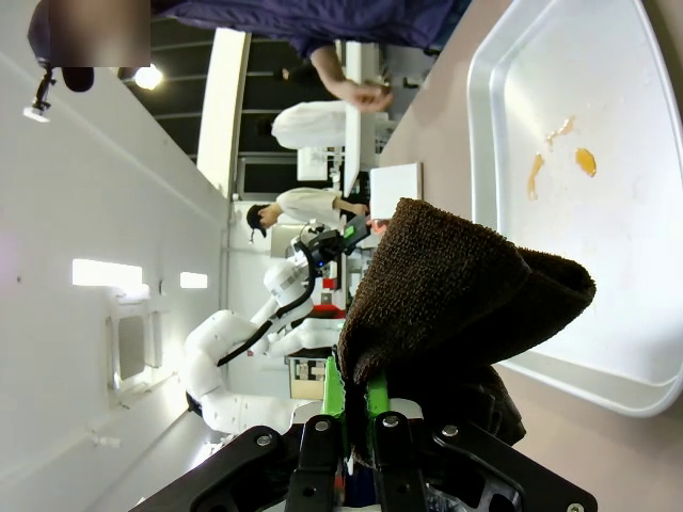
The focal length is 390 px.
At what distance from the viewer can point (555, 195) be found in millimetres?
312

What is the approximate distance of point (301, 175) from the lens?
5.056 m

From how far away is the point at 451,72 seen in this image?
56.1 cm

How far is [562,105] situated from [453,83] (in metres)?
0.308

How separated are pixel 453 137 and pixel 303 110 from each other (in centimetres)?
334.0

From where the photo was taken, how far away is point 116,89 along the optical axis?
7.888 feet

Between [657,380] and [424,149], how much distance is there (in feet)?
2.076

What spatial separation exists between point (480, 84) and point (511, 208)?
0.544 ft

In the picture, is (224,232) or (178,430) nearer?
(178,430)

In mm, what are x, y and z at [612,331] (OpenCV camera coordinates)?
(196, 50, 234)

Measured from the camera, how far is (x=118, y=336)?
8.619ft

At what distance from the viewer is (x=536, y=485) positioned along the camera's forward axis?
7.1cm

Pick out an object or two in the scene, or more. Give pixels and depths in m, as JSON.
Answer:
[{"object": "cloth", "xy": [460, 289], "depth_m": 0.106}]

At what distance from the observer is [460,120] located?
1.769ft

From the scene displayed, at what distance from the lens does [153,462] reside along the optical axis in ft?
9.493

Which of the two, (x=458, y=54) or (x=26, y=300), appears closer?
(x=458, y=54)

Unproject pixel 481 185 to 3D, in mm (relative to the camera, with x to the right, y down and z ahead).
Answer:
(163, -91, 430)

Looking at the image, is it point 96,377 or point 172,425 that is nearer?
point 96,377
